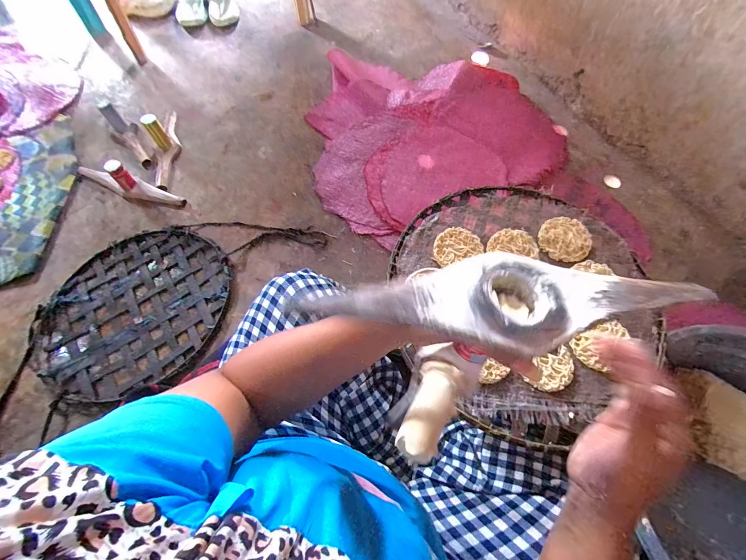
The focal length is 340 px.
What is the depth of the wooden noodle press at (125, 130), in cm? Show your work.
Opposite edges: (97, 106), (153, 162)
Physical span ≈ 20.9 cm
Span in pixels = sqrt((153 - 97)^2 + (162 - 106)^2) = 79 px
Depth = focal length * physical span / span in pixels = 340 * 20.9 / 79 = 89.9 cm
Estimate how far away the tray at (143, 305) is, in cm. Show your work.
Opposite edges: (58, 395), (212, 241)
Physical span ≈ 46.2 cm
Span in pixels = sqrt((212 - 58)^2 + (395 - 241)^2) = 218 px
Depth = focal length * physical span / span in pixels = 340 * 46.2 / 218 = 72.1 cm
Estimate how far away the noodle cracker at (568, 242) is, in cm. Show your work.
Opposite edges: (537, 240), (592, 240)
Physical span ≈ 8.5 cm
Span in pixels = 592 - 537 = 55 px
Depth = focal length * physical span / span in pixels = 340 * 8.5 / 55 = 52.5 cm
